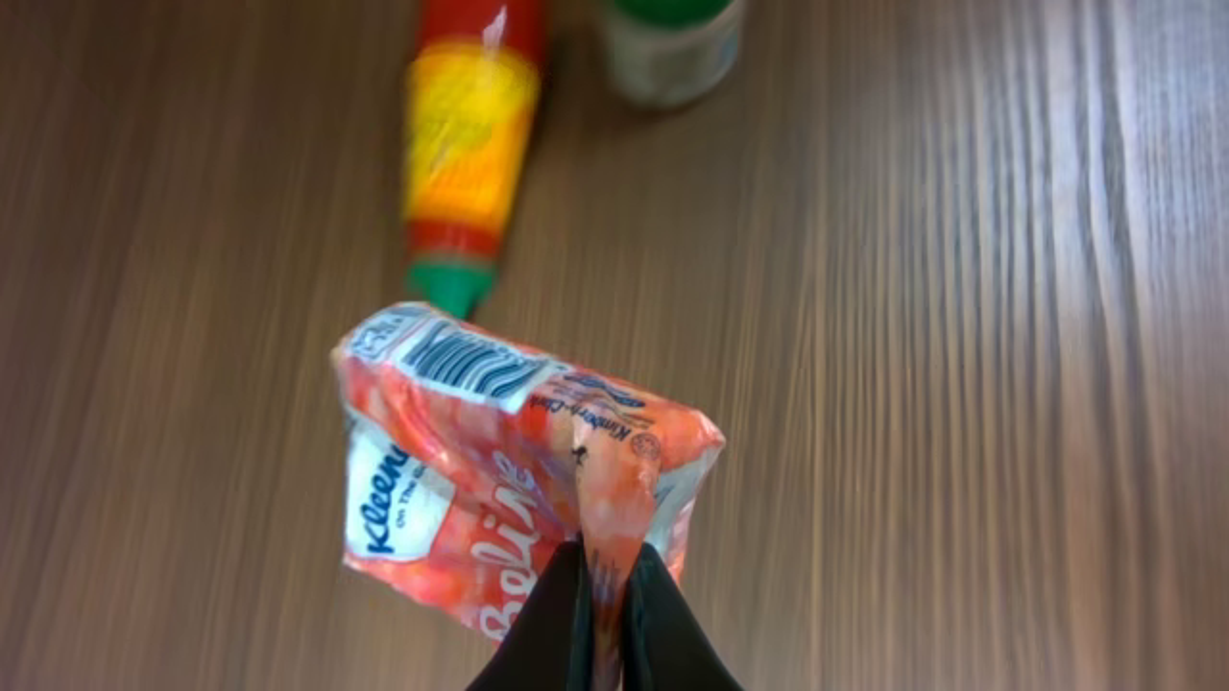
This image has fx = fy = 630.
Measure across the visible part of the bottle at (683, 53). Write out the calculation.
True span ≈ 6.2 cm
Edges: (607, 53), (736, 53)
Apparent span = 736 - 607 = 129 px
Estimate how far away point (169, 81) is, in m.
0.364
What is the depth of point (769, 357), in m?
0.292
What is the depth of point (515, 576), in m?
0.113
